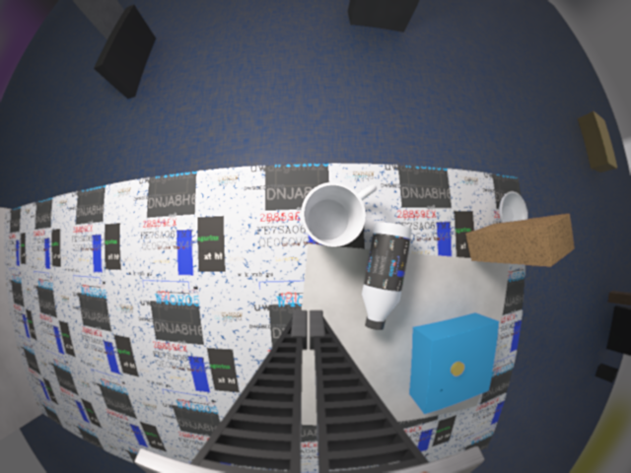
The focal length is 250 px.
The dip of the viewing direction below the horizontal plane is 86 degrees.
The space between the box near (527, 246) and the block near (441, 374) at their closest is 101 millimeters.
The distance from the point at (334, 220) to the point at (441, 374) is 299 millimeters.
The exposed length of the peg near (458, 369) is 7 millimeters.
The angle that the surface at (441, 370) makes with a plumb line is 90 degrees.
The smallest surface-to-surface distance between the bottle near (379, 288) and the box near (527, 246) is 130 millimeters.
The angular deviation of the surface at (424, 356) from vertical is 0 degrees.
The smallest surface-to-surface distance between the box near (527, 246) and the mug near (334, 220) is 196 millimeters.
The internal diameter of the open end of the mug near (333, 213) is 75 millimeters.
